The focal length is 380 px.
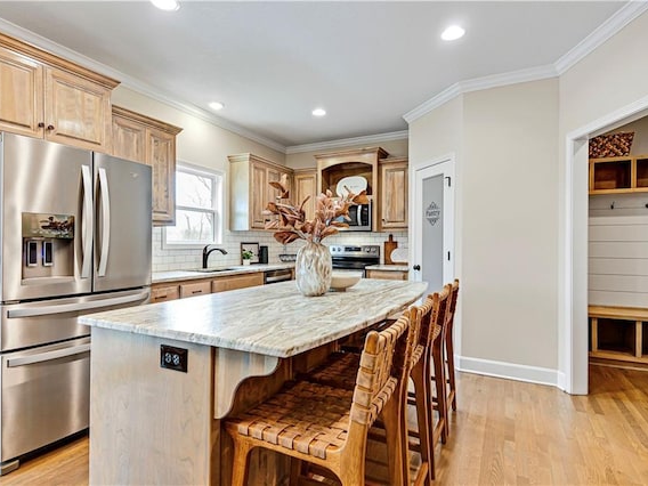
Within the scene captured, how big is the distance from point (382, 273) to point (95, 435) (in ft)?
12.2

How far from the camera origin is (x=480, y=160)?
3608 millimetres

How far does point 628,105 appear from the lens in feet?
8.31

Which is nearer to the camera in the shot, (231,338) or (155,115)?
(231,338)

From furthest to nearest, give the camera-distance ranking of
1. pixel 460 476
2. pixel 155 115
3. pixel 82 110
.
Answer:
1. pixel 155 115
2. pixel 82 110
3. pixel 460 476

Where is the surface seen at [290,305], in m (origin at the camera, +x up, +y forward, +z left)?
(-0.30, 1.84, 0.17)

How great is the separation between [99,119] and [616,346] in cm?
521

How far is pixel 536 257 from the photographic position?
339 cm

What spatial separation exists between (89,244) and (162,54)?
168cm

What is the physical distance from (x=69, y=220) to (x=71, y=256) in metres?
0.21

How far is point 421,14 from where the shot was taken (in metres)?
2.54

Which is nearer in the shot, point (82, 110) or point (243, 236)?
point (82, 110)

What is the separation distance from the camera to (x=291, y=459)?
1.83 m

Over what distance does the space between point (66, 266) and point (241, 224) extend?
2662 millimetres

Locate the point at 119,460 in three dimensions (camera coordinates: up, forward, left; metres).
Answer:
(-0.85, 1.45, 0.80)

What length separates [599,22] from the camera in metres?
2.66

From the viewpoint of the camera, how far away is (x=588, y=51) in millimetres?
2944

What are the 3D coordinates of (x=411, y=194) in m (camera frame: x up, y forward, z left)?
(0.57, 4.50, -1.02)

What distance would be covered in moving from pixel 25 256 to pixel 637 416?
4.06 metres

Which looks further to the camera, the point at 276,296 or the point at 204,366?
the point at 276,296

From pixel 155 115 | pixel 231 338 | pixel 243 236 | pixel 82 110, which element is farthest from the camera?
pixel 243 236

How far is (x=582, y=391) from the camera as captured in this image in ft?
10.3

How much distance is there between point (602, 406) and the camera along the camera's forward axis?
2895 mm
